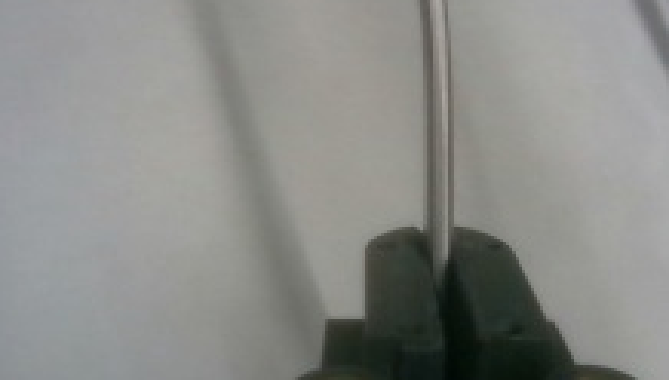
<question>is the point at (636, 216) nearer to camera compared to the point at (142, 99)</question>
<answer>No.</answer>
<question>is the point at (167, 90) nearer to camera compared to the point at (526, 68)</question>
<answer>Yes.</answer>
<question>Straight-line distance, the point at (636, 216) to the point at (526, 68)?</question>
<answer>Just about 4.6 cm.</answer>
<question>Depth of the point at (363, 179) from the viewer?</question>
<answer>It's 14.6 cm away.</answer>
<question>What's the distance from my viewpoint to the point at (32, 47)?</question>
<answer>Maybe 13.6 cm.</answer>
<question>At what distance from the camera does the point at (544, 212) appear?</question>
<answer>It's 15.6 cm away.</answer>
